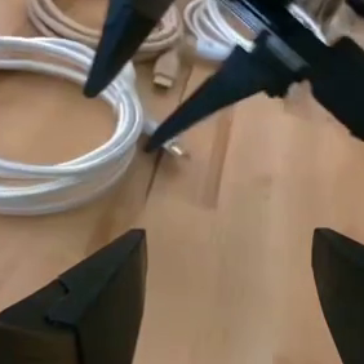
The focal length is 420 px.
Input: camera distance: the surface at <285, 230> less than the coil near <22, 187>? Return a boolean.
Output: False
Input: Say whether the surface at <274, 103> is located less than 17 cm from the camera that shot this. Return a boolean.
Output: False
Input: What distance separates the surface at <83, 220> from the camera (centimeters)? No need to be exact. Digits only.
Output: 24
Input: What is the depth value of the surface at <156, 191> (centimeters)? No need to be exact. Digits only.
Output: 27
